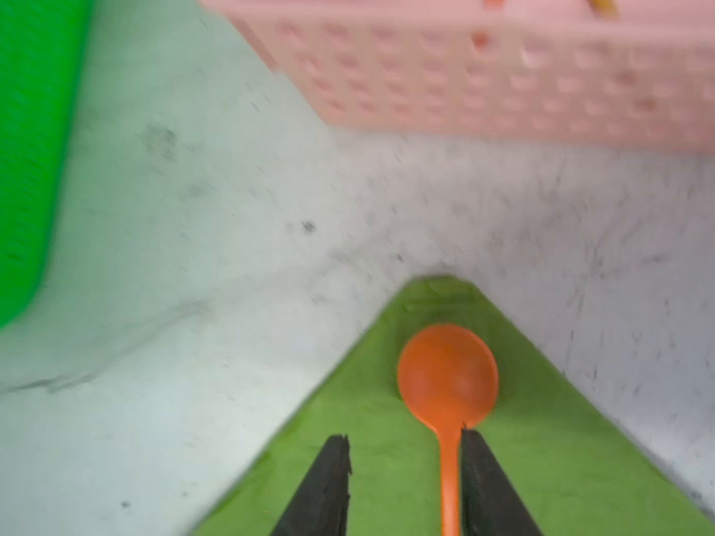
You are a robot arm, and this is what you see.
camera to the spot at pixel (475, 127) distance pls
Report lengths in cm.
around 14.7cm

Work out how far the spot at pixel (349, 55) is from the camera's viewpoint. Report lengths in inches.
around 4.4in

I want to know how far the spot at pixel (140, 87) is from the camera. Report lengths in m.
around 0.208m

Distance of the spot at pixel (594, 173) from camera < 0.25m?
yes

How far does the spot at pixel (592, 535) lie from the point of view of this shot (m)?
around 0.132m

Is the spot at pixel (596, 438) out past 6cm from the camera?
yes

